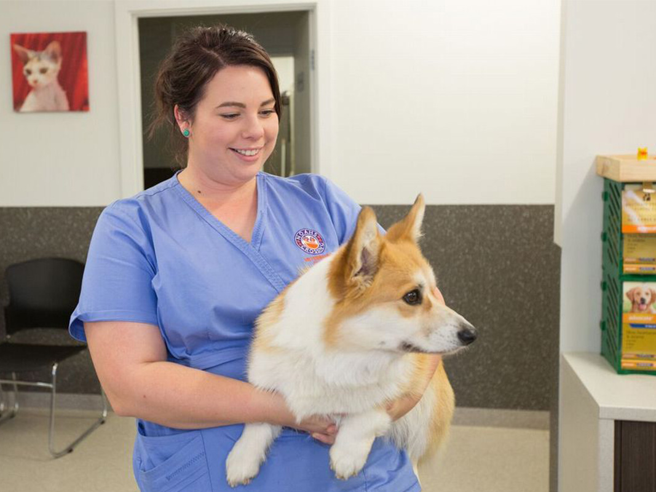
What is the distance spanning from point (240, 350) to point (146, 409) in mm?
211

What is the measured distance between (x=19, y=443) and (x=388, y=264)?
3.20 meters

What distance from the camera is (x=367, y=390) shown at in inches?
52.7

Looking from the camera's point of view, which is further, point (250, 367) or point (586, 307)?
point (586, 307)

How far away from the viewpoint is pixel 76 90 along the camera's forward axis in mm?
4012

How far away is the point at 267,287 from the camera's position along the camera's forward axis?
1.42 metres

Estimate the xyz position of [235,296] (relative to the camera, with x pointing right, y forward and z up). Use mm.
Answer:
(-177, 1377, -97)

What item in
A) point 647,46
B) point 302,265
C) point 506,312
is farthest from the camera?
point 506,312

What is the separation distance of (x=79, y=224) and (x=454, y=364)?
7.36ft

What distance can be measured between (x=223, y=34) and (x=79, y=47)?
114 inches

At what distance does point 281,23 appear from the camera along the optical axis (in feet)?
15.8

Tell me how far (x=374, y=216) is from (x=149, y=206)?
0.47 metres

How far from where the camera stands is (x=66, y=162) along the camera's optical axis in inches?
161

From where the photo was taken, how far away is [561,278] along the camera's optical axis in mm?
2195

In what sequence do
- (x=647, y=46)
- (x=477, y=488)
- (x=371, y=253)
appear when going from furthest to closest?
(x=477, y=488)
(x=647, y=46)
(x=371, y=253)

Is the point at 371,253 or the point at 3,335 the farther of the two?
the point at 3,335

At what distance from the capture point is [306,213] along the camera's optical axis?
1559 millimetres

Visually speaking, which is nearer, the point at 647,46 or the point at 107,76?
the point at 647,46

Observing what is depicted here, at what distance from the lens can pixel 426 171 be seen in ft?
12.7

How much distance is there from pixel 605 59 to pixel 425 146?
1.75 meters

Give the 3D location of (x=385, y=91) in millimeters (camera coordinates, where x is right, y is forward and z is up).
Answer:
(305, 3826, 816)

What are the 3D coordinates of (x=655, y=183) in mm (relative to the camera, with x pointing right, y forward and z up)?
(872, 1933, 166)

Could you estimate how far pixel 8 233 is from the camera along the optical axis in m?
4.17
